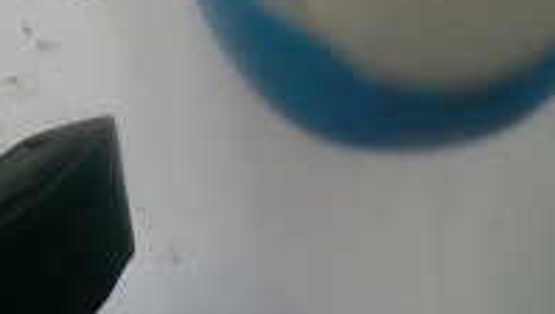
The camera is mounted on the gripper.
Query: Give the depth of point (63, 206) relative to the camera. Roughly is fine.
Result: 8 cm
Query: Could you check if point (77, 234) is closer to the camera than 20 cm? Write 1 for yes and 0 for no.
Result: 1
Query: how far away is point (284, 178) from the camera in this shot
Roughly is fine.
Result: 29 cm
